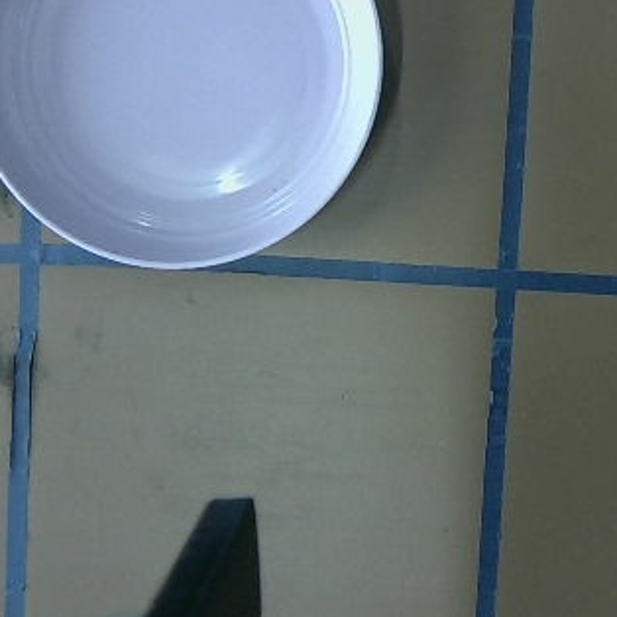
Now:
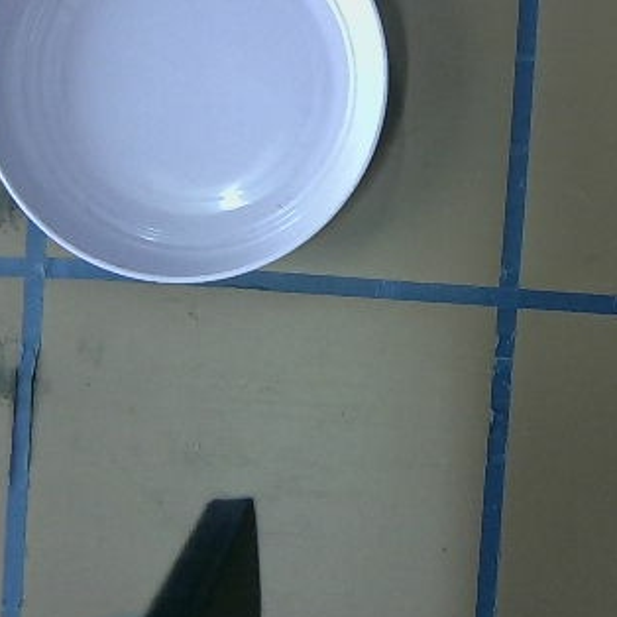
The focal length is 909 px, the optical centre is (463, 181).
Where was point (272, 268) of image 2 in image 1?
[269, 252]
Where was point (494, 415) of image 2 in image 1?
[493, 397]
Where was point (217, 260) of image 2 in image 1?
[213, 245]
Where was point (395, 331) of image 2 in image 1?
[394, 313]
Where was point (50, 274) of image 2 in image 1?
[45, 260]
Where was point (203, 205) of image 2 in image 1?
[198, 190]
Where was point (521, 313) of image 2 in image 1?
[520, 294]
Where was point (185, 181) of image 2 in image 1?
[179, 166]
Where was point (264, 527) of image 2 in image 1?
[265, 513]
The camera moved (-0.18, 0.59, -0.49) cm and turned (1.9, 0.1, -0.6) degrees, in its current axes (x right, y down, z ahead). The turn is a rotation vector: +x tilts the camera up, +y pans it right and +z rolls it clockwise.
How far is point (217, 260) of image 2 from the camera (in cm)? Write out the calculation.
In image 1: (213, 245)
Lens distortion: small
Corrected for the turn = (213, 245) rotated by (-1.9, -0.1, 0.6) degrees = (210, 273)
Disparity in y = 273 − 260 = 13 px
Pixels from centre = 273 − 181 = 92 px
Depth = (focal length × move down − pixels from centre × move ahead) / disparity = (909 × 0.59 − 92 × (-0.49)) / 13 = (536.31 − (-45.08)) / 13 = 581.39 / 13 = 44.7 cm
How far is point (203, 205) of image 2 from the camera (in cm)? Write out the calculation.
In image 1: (198, 190)
Lens distortion: small
Corrected for the turn = (198, 190) rotated by (-1.9, -0.1, 0.6) degrees = (196, 217)
Disparity in y = 217 − 205 = 12 px
Pixels from centre = 217 − 181 = 36 px
Depth = (focal length × move down − pixels from centre × move ahead) / disparity = (909 × 0.59 − 36 × (-0.49)) / 12 = (536.31 − (-17.64)) / 12 = 553.95 / 12 = 46.2 cm
